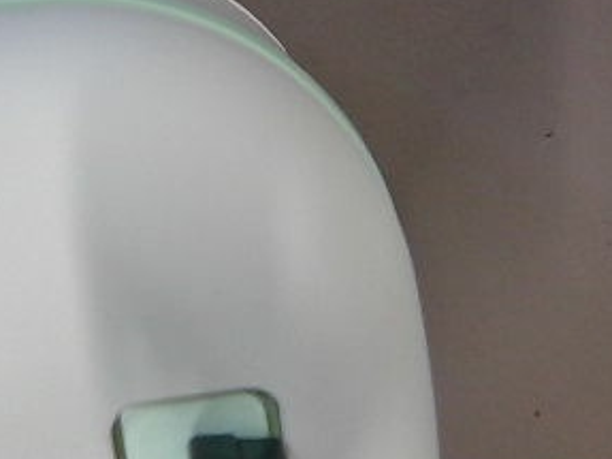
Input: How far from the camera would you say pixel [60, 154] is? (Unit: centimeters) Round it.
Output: ~14 cm
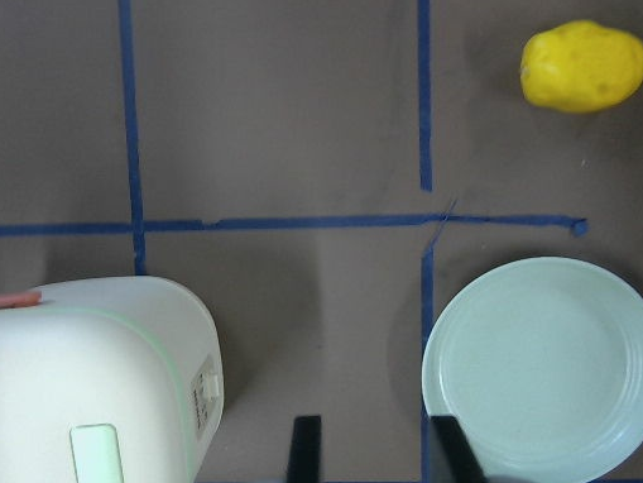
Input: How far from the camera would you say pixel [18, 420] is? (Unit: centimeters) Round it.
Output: ~33 cm
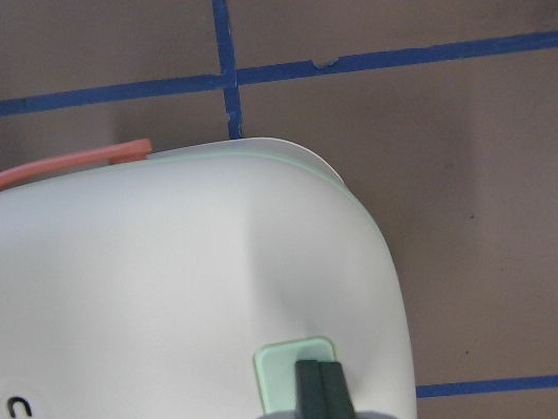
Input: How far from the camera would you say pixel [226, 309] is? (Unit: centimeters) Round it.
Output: ~15 cm
